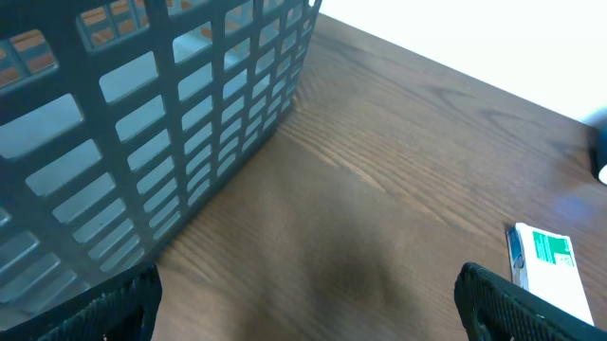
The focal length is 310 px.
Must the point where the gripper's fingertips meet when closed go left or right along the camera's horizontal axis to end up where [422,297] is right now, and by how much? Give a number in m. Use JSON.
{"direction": "right", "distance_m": 0.106}

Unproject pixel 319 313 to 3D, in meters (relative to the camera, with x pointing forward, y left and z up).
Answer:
(0.256, -0.011, -0.118)

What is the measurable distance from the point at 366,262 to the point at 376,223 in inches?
1.82

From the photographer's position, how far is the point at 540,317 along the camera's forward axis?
0.204 ft

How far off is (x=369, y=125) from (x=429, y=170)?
0.096 meters

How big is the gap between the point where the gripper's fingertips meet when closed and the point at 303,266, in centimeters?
19.0

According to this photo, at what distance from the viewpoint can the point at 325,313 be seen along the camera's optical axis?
256mm

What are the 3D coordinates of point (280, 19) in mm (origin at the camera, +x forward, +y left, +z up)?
(210, 18, 104)

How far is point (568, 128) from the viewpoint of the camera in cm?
48.9

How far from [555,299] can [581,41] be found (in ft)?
1.305

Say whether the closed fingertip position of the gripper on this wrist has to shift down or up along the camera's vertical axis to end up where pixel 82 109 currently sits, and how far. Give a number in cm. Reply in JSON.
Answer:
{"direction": "up", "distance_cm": 5.6}

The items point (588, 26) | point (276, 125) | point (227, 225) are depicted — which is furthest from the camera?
point (588, 26)

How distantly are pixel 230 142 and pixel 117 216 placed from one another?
0.108 meters

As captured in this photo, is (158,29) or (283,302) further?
(283,302)

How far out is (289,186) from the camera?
0.330 metres

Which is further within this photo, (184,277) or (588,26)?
(588,26)

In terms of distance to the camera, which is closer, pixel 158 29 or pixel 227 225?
pixel 158 29

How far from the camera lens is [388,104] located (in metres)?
0.448

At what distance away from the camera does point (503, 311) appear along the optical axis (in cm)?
7.3

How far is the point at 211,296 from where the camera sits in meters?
0.249

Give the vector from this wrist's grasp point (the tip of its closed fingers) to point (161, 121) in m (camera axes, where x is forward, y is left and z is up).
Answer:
(0.057, 0.071, 0.058)

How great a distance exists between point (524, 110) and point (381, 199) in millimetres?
346

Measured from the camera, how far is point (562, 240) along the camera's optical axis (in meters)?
0.310

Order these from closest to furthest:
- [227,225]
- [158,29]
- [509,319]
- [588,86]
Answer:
[509,319] → [158,29] → [227,225] → [588,86]

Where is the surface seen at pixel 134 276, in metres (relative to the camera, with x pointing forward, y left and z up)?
(0.087, 0.049, -0.030)

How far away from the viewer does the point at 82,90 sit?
105 millimetres
